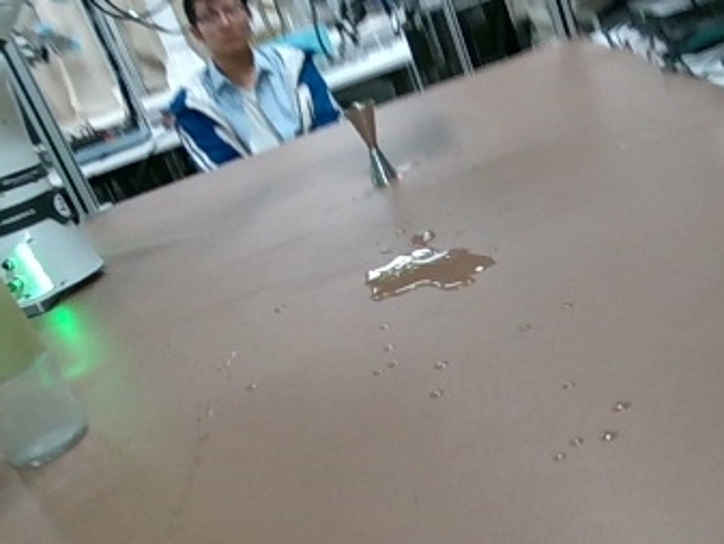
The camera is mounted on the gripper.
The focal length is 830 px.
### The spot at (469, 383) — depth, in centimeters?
Approx. 59.6 cm.

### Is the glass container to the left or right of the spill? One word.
Left

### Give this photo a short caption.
Spilled liquid on a lab table

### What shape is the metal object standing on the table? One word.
Hourglass

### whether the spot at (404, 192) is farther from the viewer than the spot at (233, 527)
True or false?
True.

